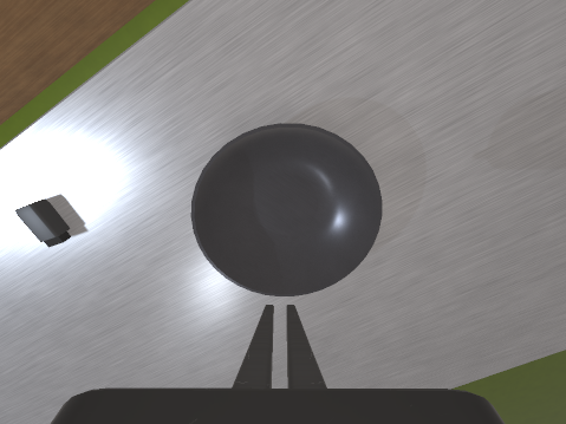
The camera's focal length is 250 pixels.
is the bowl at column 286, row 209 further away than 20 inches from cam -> No.
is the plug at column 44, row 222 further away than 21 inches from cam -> No.
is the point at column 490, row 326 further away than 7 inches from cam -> Yes.
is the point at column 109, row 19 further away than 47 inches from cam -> No.
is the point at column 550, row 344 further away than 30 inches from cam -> No.
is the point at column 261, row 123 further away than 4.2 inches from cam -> Yes.
